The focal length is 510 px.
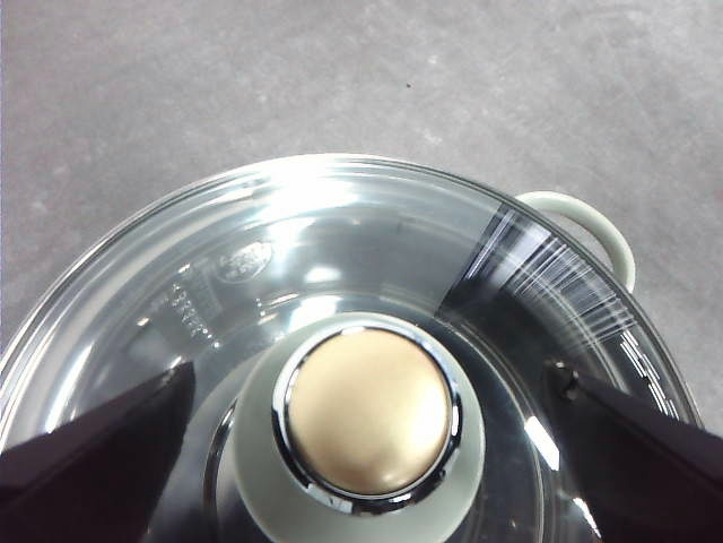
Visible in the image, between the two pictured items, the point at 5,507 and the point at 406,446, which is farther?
the point at 406,446

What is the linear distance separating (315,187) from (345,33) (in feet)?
0.98

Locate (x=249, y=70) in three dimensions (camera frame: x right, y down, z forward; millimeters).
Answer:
(-101, -168, 430)

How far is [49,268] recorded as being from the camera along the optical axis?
13.24 inches

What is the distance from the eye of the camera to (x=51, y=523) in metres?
0.08

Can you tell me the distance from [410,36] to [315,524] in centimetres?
44.4

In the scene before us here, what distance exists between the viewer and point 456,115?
430 millimetres

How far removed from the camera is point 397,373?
13.0 cm

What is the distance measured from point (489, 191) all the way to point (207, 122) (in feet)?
0.86

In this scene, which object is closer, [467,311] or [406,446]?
[406,446]

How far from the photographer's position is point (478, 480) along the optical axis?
5.64 inches

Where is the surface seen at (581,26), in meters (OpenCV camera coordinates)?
(0.206, -0.239, 0.502)

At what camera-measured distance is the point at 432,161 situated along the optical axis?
1.331 feet

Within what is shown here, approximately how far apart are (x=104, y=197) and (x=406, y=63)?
10.63 inches

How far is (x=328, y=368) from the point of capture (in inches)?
5.08

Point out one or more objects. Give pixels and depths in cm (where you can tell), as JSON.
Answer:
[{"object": "metal-topped knob", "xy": [368, 413], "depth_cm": 12.5}, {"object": "glass lid", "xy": [338, 226]}]

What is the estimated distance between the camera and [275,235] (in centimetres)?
22.6
